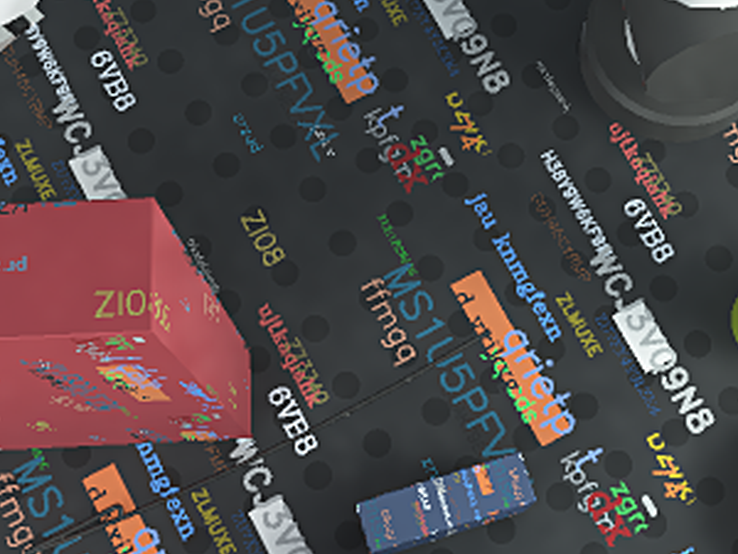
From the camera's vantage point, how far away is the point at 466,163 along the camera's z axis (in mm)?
790

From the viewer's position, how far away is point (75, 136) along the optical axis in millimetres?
804

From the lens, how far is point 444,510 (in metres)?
0.66

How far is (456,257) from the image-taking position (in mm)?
773

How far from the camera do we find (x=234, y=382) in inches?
27.06

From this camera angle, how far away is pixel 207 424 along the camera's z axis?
27.21 inches

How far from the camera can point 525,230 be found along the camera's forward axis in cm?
77.6
